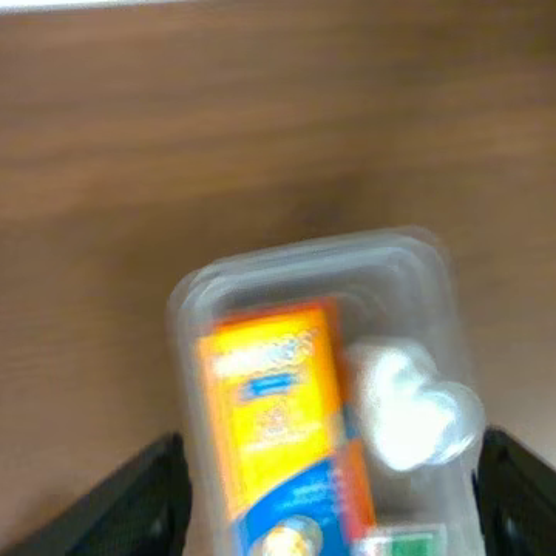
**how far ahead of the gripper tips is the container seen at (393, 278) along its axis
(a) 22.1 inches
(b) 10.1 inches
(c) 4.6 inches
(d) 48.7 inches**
b

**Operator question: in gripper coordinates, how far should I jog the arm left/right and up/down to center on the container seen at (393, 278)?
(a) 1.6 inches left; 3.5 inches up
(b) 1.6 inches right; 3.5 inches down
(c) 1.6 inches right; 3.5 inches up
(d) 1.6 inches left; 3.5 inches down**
b

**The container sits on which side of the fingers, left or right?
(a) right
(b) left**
a

